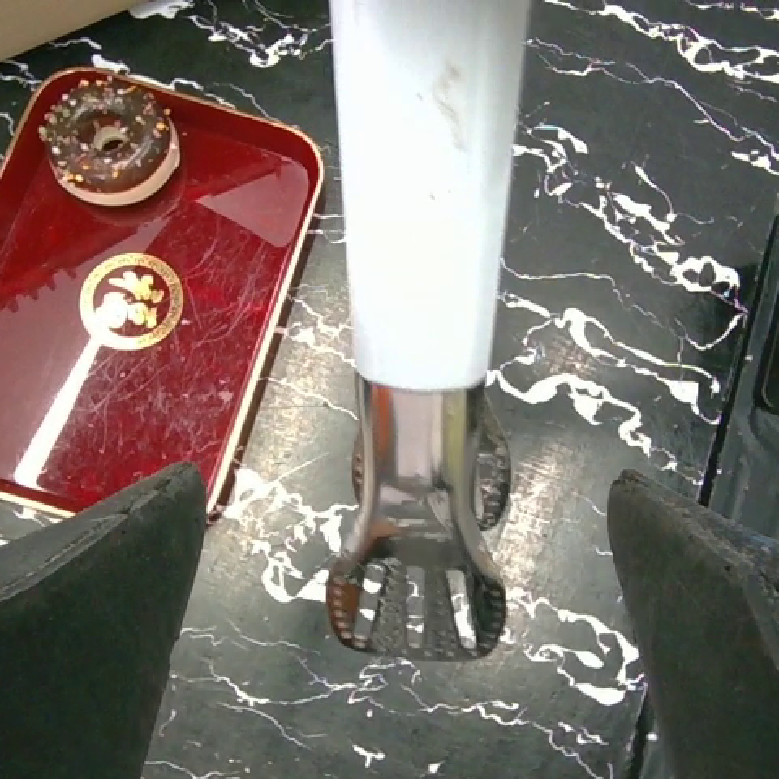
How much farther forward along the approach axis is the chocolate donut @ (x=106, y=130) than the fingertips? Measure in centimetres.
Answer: approximately 27.9 centimetres
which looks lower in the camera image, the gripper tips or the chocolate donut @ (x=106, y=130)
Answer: the gripper tips
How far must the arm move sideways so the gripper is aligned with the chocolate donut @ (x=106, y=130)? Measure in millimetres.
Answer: left by 170 millimetres
